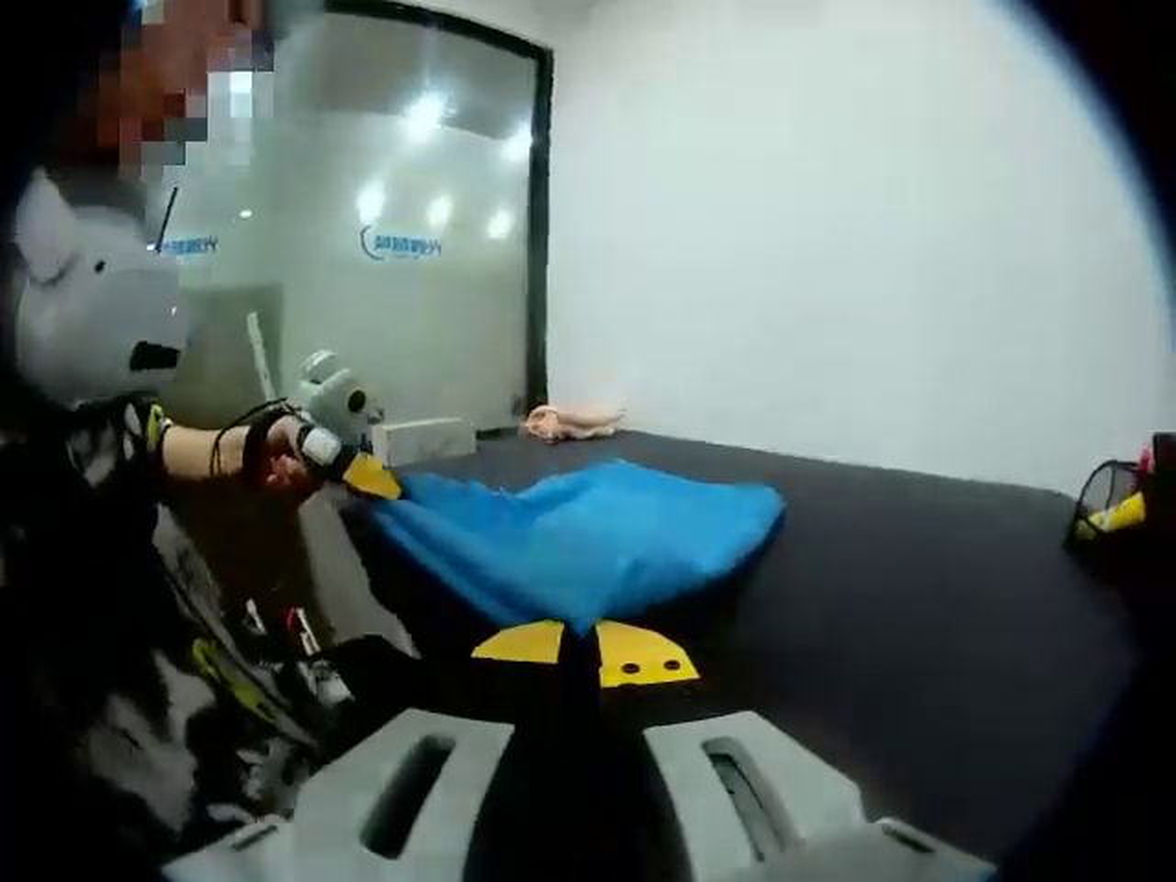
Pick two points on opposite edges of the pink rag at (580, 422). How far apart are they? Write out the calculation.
Actual span ≈ 23.2 cm
Opposite edges: (522, 422), (620, 422)
Apparent span = 620 - 522 = 98 px
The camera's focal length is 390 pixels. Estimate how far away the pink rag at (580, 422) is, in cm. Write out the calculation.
Depth = focal length · actual span / apparent span = 390 · 23.2 / 98 = 92.3 cm
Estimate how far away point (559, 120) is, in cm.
103.7
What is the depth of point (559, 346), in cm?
116.1
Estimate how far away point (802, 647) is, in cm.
15.9
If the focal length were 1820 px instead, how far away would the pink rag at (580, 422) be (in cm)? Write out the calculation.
Depth = focal length · actual span / apparent span = 1820 · 23.2 / 98 = 430.9 cm
